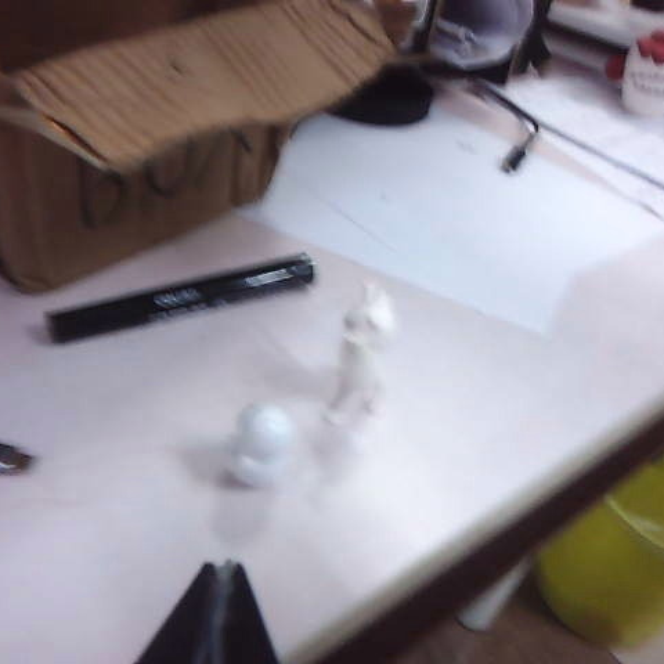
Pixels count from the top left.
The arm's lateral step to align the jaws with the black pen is 0.045m to the left.
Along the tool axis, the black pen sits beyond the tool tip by 0.217m.
